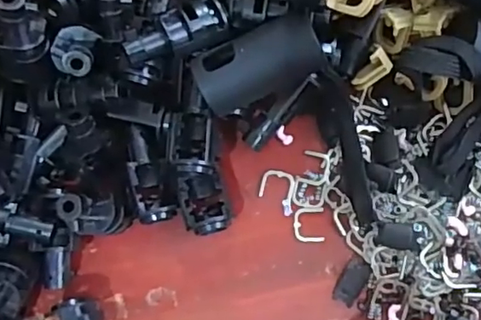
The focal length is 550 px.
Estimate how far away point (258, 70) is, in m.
0.258
